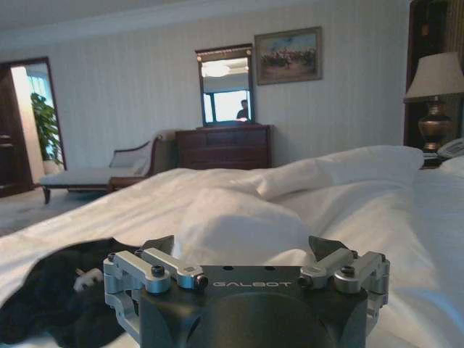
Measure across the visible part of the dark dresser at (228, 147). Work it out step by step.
Actual size ≈ 111.8 cm
Edges: (178, 147), (270, 147)
Size in the image = 270 − 178 = 92 px
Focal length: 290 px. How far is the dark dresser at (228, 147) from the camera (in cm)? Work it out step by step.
Distance from the camera = focal length × actual size / size in the image = 290 × 111.8 / 92 = 352.4 cm
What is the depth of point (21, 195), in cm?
443.4
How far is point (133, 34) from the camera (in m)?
3.858
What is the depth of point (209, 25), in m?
3.624
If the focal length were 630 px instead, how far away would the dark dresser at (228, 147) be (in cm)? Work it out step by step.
Distance from the camera = focal length × actual size / size in the image = 630 × 111.8 / 92 = 765.6 cm
